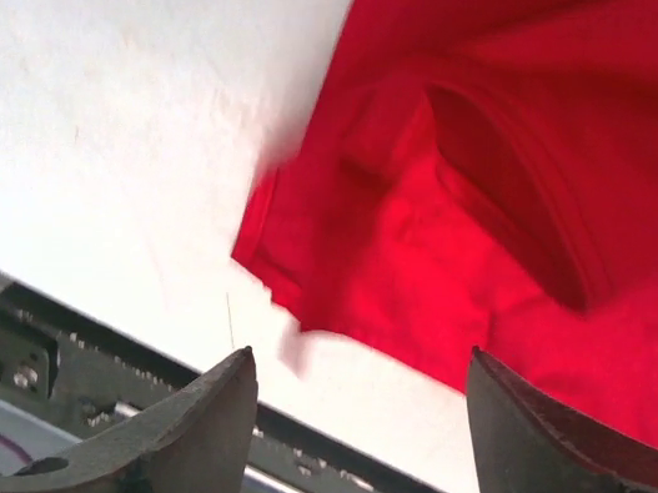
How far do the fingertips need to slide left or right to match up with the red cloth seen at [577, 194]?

Right: 7.7 cm

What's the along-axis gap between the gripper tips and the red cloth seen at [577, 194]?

6.8 cm

